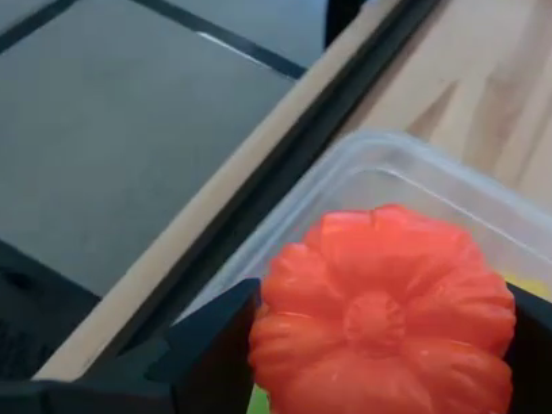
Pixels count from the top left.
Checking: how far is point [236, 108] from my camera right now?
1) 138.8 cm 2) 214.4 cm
1) 138.8 cm
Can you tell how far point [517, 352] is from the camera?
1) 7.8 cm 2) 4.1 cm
1) 7.8 cm
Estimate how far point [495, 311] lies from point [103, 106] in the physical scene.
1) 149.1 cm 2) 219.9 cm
1) 149.1 cm
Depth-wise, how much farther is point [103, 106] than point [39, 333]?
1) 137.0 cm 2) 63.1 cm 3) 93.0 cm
3) 93.0 cm
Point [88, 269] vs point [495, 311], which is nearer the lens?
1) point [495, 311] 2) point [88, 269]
1) point [495, 311]
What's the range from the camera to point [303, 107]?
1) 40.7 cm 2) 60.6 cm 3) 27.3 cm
3) 27.3 cm
